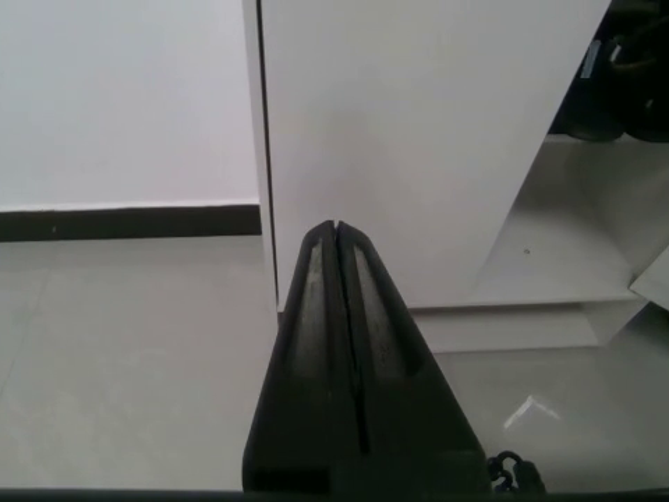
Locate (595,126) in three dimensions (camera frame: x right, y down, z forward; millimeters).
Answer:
(206, -99, 375)

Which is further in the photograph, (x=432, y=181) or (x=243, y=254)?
(x=243, y=254)

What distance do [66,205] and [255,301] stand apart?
31.4cm

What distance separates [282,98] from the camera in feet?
1.00

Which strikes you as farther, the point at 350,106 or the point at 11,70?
the point at 11,70

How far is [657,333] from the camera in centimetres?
67.3

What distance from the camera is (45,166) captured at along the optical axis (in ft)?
1.92

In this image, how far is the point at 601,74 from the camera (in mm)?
363

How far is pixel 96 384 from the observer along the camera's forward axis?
547 mm

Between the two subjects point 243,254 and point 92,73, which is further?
point 243,254

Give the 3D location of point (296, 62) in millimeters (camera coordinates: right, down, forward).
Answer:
(-25, -121, 289)

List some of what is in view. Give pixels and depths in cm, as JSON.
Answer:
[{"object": "floor", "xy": [63, 347], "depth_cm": 57.2}]

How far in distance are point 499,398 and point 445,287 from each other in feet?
0.66

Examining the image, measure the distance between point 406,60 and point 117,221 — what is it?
1.718 ft

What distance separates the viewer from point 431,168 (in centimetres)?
36.8

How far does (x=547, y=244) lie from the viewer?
562 mm

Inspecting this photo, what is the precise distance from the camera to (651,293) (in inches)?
20.70

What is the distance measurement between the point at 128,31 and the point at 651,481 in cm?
78.1
